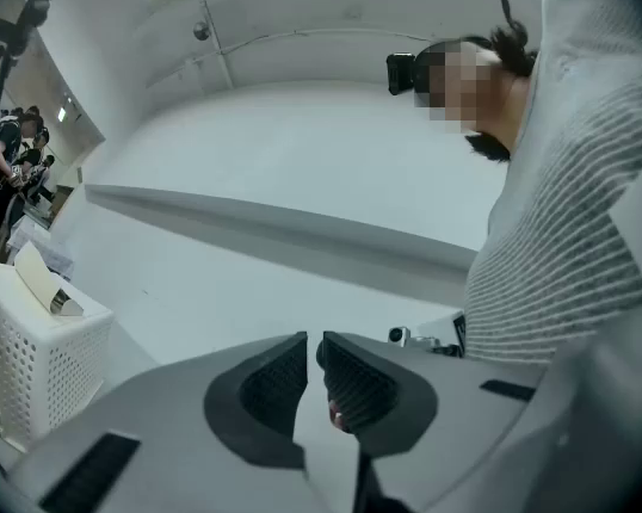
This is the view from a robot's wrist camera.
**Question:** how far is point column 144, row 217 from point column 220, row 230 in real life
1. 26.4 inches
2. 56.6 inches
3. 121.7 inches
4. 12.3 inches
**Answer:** 1

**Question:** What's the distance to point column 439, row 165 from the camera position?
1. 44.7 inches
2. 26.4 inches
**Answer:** 2

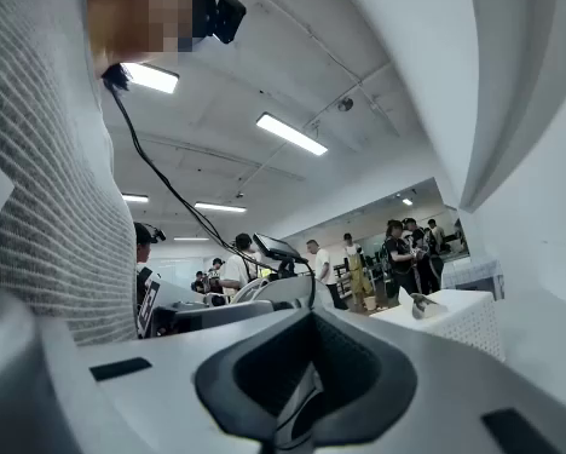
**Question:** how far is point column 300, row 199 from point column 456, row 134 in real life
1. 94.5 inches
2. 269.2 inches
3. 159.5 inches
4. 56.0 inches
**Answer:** 3

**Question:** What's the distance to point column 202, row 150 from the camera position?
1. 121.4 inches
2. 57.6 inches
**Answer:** 1

